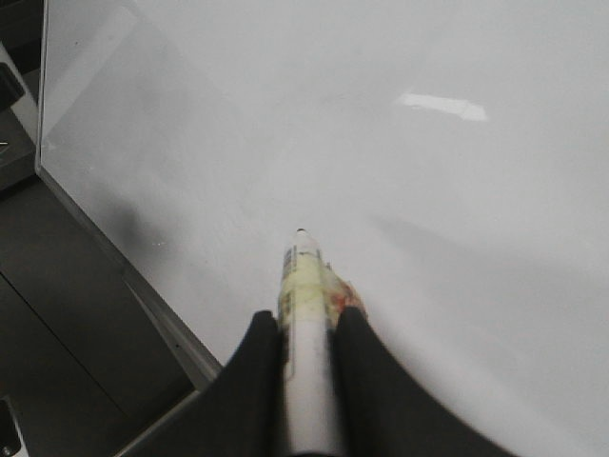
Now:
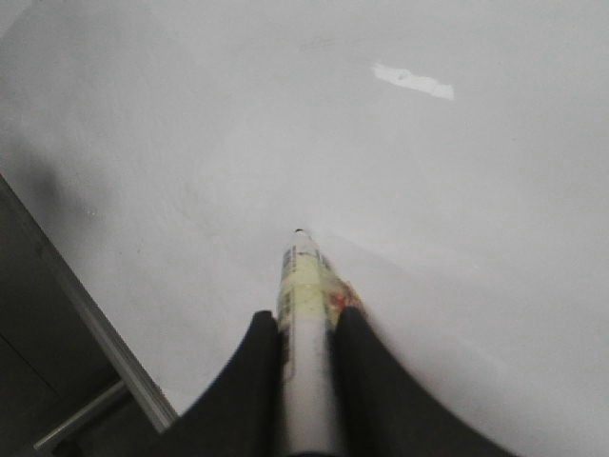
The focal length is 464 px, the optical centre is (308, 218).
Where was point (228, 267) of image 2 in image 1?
[274, 266]
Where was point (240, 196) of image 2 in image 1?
[280, 212]
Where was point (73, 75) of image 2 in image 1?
[147, 129]
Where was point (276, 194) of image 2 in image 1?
[306, 208]
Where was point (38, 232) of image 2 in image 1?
[120, 257]
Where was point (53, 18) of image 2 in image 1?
[129, 85]
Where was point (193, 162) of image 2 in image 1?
[245, 190]
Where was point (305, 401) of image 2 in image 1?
moved
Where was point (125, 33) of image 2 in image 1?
[188, 95]
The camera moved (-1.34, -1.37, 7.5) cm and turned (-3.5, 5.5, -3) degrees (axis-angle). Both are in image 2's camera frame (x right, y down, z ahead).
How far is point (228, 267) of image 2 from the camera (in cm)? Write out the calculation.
Match in image 1: (274, 266)
Lens distortion: small
Corrected for the turn = (274, 266) rotated by (3.5, -5.5, 3) degrees = (227, 235)
Shift in y = 235 − 267 = -32 px
Pixels from centre = 235 − 218 = 17 px
Depth = (focal length × move down − pixels from centre × move ahead) / shift = (464 × (-1.37) − 17 × 7.5) / (-32) = (-635.68 − 127.5) / (-32) = -763.18 / (-32) = 23.8 cm
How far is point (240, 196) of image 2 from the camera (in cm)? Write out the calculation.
Match in image 1: (280, 212)
Lens distortion: small
Corrected for the turn = (280, 212) rotated by (3.5, -5.5, 3) degrees = (236, 181)
Shift in y = 181 − 196 = -15 px
Pixels from centre = 181 − 218 = -37 px
Depth = (focal length × move down − pixels from centre × move ahead) / shift = (464 × (-1.37) − (-37) × 7.5) / (-15) = (-635.68 − (-277.5)) / (-15) = -358.18 / (-15) = 23.9 cm
